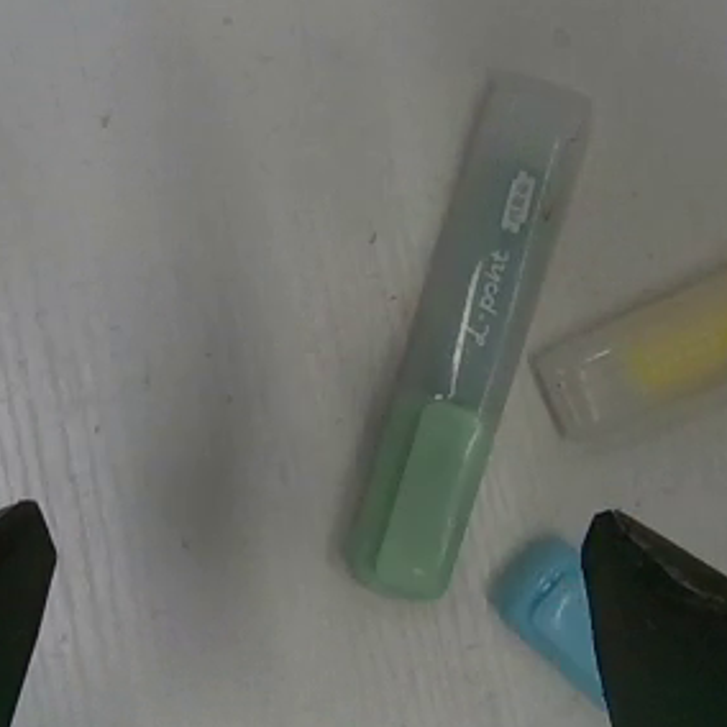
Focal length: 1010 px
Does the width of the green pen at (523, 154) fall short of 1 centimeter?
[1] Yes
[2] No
[2] No
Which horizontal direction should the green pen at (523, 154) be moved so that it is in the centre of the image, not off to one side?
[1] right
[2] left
[2] left
